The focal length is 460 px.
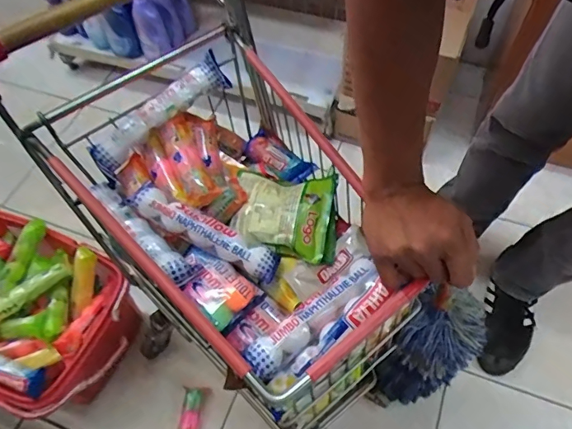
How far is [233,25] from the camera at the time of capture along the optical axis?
2.105 ft

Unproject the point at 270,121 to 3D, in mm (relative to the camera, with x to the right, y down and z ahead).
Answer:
(-24, -148, 737)

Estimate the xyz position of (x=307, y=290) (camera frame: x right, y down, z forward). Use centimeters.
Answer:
(2.6, 9.3, 56.1)

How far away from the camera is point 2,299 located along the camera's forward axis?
85.8 cm

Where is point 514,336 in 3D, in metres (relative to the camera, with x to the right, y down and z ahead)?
(0.467, 0.248, 0.940)

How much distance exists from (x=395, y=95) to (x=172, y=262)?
301 millimetres

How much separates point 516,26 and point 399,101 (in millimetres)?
726

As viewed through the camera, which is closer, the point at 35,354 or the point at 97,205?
the point at 97,205

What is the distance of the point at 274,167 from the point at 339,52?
922mm

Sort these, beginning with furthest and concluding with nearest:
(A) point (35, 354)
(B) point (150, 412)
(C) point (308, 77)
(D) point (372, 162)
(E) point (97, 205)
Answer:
(C) point (308, 77) → (B) point (150, 412) → (A) point (35, 354) → (E) point (97, 205) → (D) point (372, 162)

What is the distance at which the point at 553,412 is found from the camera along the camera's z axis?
2.915 feet

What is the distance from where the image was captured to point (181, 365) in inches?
39.54

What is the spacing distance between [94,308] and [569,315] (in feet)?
3.19

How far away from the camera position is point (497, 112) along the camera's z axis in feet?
2.33

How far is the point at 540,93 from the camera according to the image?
639 millimetres

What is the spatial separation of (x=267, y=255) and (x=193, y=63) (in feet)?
0.90

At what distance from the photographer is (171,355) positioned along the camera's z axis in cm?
100.8

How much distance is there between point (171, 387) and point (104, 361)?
0.19 metres

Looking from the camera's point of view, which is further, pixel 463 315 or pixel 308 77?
pixel 308 77

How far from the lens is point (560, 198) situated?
3.650 feet

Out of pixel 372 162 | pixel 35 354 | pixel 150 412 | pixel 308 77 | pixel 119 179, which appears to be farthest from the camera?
pixel 308 77

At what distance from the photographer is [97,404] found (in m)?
0.95

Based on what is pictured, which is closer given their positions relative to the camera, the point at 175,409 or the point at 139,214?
the point at 139,214
